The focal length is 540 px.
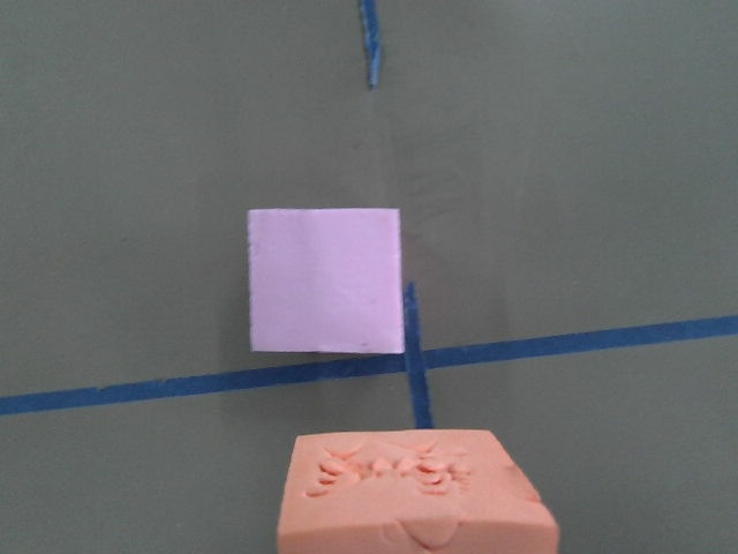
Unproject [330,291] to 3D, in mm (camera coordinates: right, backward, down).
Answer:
(-16, -219, 5)

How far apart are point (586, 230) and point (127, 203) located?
23.9 centimetres

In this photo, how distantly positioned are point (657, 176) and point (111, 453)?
0.32 meters

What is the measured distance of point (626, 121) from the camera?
0.27 m

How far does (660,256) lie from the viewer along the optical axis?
0.27m

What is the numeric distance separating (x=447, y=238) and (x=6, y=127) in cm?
24.1

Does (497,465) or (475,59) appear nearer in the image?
(497,465)

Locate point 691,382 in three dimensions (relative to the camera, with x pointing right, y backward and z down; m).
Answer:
(0.163, -0.271, 0.052)

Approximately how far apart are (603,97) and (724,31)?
71 millimetres

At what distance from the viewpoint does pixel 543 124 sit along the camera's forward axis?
0.903 ft

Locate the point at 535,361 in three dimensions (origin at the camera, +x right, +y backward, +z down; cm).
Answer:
(8.5, -27.3, 4.2)

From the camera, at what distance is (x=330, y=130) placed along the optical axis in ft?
0.92

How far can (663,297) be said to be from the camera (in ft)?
0.89

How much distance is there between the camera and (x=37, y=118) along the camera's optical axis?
0.928 ft

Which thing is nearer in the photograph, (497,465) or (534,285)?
(497,465)

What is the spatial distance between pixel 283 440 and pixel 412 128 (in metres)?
0.17

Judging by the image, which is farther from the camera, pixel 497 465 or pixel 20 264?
pixel 20 264

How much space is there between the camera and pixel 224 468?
27.7 cm

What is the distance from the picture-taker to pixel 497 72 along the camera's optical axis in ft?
0.91

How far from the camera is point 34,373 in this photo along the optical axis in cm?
28.2

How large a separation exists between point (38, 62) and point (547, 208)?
279 millimetres
